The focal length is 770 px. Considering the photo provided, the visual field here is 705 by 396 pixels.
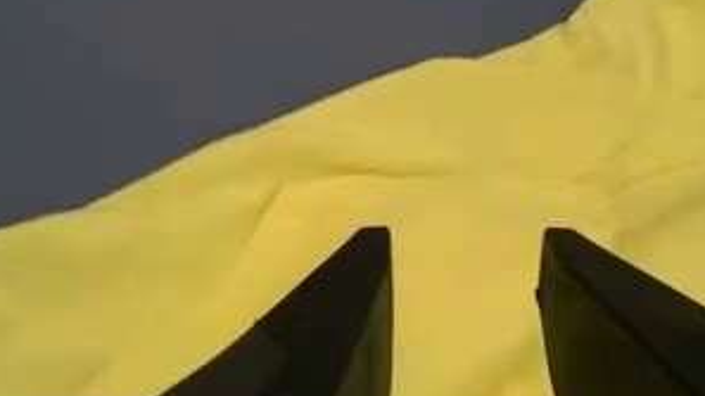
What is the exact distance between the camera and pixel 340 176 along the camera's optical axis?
307mm

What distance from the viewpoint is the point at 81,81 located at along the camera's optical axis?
0.297 metres

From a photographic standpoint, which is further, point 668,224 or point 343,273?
point 668,224

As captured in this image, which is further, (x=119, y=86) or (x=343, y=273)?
(x=119, y=86)

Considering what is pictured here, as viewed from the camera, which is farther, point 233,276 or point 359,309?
point 233,276

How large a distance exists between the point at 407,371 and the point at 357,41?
0.511 ft

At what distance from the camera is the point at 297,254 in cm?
28.6

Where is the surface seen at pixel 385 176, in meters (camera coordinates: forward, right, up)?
(0.313, 0.014, 0.009)

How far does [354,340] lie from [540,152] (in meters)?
0.281

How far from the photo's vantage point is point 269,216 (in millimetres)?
290

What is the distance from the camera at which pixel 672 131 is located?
1.202 ft

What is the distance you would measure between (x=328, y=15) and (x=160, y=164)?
111 mm

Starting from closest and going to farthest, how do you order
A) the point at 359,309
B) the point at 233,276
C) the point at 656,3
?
the point at 359,309
the point at 233,276
the point at 656,3

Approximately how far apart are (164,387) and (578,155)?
0.202 meters

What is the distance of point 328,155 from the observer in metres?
0.308

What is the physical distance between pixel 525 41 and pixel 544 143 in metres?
0.074

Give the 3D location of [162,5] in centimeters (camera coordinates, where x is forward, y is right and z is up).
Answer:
(32.4, -7.9, 8.1)

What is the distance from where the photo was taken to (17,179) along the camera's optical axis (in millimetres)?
274

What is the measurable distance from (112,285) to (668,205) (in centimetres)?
24.3

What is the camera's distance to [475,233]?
311mm

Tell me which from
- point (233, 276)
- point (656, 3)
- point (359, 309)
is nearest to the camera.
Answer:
point (359, 309)

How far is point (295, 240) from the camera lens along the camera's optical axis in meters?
0.289

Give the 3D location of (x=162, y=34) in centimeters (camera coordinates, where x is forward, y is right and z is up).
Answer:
(31.8, -7.7, 6.8)
